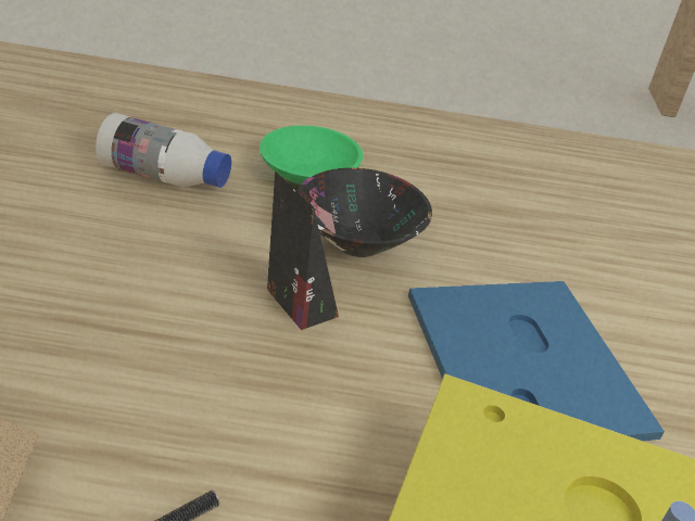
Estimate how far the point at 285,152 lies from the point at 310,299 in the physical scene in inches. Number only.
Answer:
9.1
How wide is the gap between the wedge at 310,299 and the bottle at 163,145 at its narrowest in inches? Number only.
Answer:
4.8
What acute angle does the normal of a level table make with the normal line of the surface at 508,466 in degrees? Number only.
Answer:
0
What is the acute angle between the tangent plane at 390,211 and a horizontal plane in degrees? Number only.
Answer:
47
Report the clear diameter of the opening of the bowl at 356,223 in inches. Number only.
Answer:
4.1
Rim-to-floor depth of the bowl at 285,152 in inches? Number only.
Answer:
1.0
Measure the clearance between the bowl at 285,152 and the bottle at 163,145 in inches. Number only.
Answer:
1.1
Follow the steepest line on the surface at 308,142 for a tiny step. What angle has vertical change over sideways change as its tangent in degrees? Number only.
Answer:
44
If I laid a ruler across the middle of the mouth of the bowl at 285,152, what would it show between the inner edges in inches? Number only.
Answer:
3.4
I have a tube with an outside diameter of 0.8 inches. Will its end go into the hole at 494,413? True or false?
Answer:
false
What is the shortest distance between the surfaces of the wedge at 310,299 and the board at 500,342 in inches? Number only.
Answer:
2.3
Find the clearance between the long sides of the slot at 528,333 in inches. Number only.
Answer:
0.9
